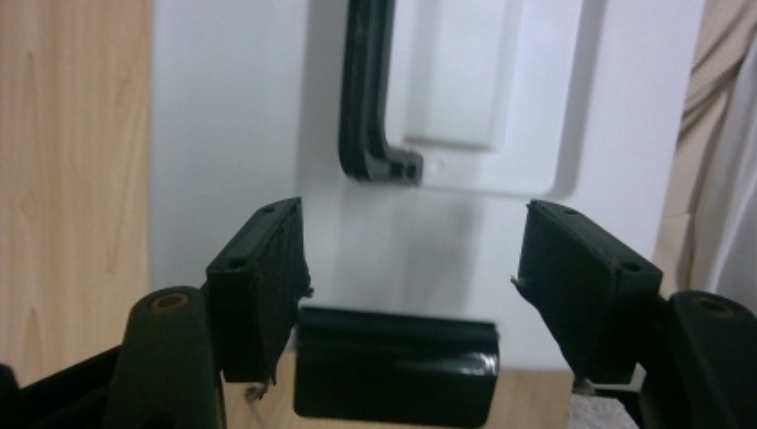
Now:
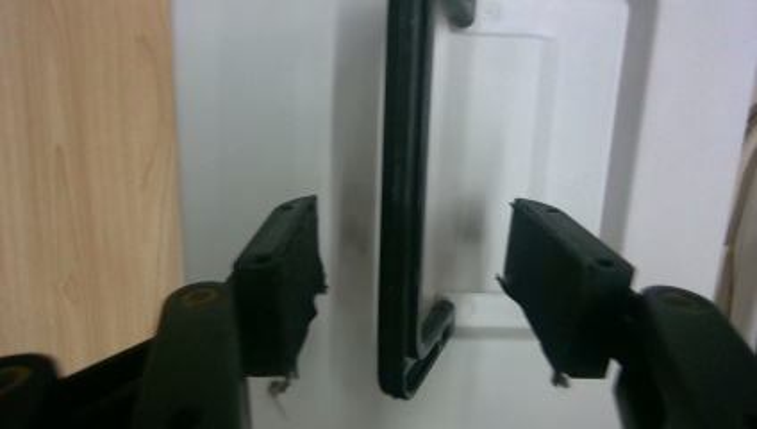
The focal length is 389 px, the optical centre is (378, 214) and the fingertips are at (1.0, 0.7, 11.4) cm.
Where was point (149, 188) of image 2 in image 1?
[123, 102]
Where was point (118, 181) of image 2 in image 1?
[90, 94]
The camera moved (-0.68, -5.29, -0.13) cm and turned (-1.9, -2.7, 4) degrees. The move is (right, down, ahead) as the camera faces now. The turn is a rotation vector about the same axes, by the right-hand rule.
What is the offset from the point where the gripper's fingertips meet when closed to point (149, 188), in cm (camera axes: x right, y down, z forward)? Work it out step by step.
Same point in image 1: (123, 102)
Lens distortion: small
Without the rotation = (123, 102) rotated by (1.9, 2.7, -4) degrees = (139, 109)
Parallax in y = 109 - 188 = -79 px
Pixels from centre = 109 - 214 = -105 px
Depth = (focal length × move down - pixels from centre × move ahead) / parallax = (389 × (-5.29) - (-105) × (-0.13)) / (-79) = (-2057.81 - 13.65) / (-79) = -2071.46 / (-79) = 26.2 cm
Right of the camera ≈ -15.6 cm
Down from the camera ≈ -1.8 cm
From the fingertips = (right, down, depth) - fingertips = (-15.6, -1.8, 26.2) - (1.0, 0.7, 11.4) = (-16.6, -2.5, 14.8) cm
Would the fingertips close on that exact spot? no
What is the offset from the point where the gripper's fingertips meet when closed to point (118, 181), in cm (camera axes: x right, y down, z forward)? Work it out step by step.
Same point in image 1: (90, 94)
Lens distortion: small
Without the rotation = (90, 94) rotated by (1.9, 2.7, -4) degrees = (107, 103)
Parallax in y = 103 - 181 = -78 px
Pixels from centre = 103 - 214 = -111 px
Depth = (focal length × move down - pixels from centre × move ahead) / parallax = (389 × (-5.29) - (-111) × (-0.13)) / (-78) = (-2057.81 - 14.43) / (-78) = -2072.24 / (-78) = 26.6 cm
Right of the camera ≈ -18.0 cm
Down from the camera ≈ -2.3 cm
From the fingertips = (right, down, depth) - fingertips = (-18.0, -2.3, 26.6) - (1.0, 0.7, 11.4) = (-19.0, -3.0, 15.2) cm
Would the fingertips close on that exact spot? no
